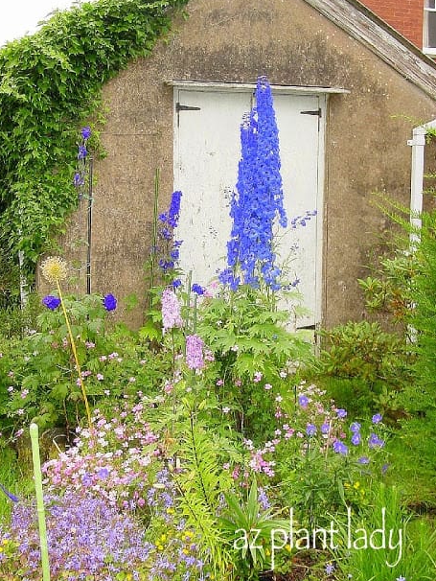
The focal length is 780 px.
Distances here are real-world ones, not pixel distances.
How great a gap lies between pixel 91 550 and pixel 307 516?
106 centimetres

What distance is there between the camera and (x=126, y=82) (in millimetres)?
7109

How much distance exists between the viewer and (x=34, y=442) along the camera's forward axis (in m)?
2.74

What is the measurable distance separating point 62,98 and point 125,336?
2152mm

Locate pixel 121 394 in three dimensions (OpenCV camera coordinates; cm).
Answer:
(-68, 73, 546)

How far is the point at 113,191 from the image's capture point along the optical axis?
718cm

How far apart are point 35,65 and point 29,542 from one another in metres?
4.39

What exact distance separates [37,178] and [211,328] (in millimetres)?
2841

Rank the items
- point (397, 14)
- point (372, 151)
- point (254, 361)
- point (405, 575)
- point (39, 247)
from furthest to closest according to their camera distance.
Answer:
1. point (397, 14)
2. point (372, 151)
3. point (39, 247)
4. point (254, 361)
5. point (405, 575)

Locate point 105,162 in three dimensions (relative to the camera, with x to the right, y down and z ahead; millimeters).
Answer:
(-1031, -1176, 7138)

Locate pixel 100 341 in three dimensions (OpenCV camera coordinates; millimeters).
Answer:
(-839, 365, 5540)

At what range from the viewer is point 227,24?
24.3 feet

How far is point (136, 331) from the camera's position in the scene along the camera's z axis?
23.9 ft

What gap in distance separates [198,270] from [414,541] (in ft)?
14.2

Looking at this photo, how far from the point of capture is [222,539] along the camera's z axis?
331cm

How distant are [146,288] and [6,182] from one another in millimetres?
1597

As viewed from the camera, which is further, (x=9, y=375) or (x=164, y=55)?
(x=164, y=55)

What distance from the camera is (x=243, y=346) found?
4.57m

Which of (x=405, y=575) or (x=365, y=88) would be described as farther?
(x=365, y=88)

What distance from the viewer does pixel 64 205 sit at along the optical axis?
6.95 metres

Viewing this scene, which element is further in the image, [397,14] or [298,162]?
[397,14]

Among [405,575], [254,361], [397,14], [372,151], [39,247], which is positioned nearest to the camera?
[405,575]

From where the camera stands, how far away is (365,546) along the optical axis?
3263 mm
